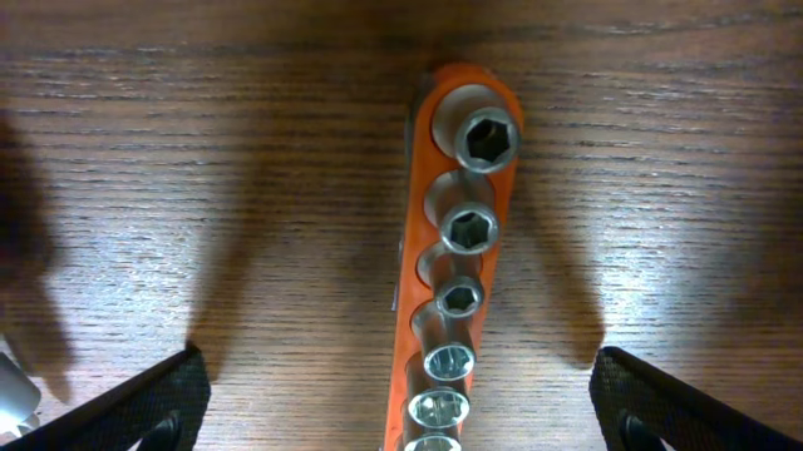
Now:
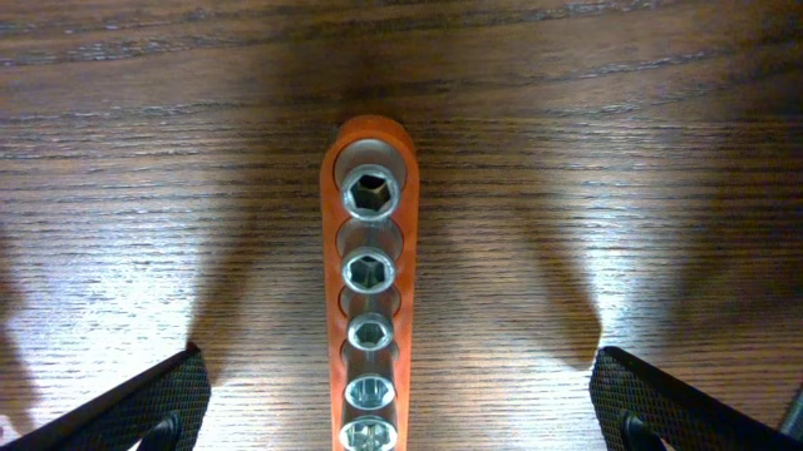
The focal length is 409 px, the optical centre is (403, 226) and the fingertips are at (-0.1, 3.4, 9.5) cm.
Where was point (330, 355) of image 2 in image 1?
[397, 328]
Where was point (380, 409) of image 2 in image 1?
[458, 379]
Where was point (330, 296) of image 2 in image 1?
[408, 262]
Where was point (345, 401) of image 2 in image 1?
[418, 372]
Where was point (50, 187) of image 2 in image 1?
[104, 132]
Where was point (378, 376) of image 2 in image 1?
[461, 344]
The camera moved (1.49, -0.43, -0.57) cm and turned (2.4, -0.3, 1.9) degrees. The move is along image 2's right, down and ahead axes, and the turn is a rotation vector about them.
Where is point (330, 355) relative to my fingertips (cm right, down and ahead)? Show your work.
In image 1: (397, 328)
Lens distortion: small
With the camera's turn undone = (397, 328) rotated by (-2.4, 0.3, -1.9) degrees = (403, 347)
Disparity in x = 403 - 330 = 73 px
Pixels from centre = 403 - 403 = 0 px
Depth = (focal length × move right - pixels from centre × move ahead) / disparity = (409 × 1.49 - 0 × (-0.57)) / 73 = (609.41 - 0) / 73 = 609.41 / 73 = 8.3 cm
Right of the camera = (x - centre x) × depth / focal length = (330 - 403) × 8.3 / 409 = -1.5 cm
Down from the camera = (y - centre y) × depth / focal length = (355 - 226) × 8.3 / 409 = 2.6 cm
Offset = (right, down, depth) - fingertips = (-1.5, 2.6, 8.3) - (-0.1, 3.4, 9.5) = (-1.4, -0.8, -1.2) cm
Between the fingers? maybe
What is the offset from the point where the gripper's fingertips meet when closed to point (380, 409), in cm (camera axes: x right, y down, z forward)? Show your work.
In image 1: (458, 379)
Lens distortion: small
With the camera's turn undone = (458, 379) rotated by (-2.4, 0.3, -1.9) degrees = (467, 397)
Disparity in x = 467 - 380 = 87 px
Pixels from centre = 467 - 403 = 64 px
Depth = (focal length × move right - pixels from centre × move ahead) / disparity = (409 × 1.49 - 64 × (-0.57)) / 87 = (609.41 - (-36.48)) / 87 = 645.89 / 87 = 7.4 cm
Right of the camera = (x - centre x) × depth / focal length = (380 - 403) × 7.4 / 409 = -0.4 cm
Down from the camera = (y - centre y) × depth / focal length = (409 - 226) × 7.4 / 409 = 3.3 cm
Offset = (right, down, depth) - fingertips = (-0.4, 3.3, 7.4) - (-0.1, 3.4, 9.5) = (-0.3, -0.1, -2.1) cm
Between the fingers? yes
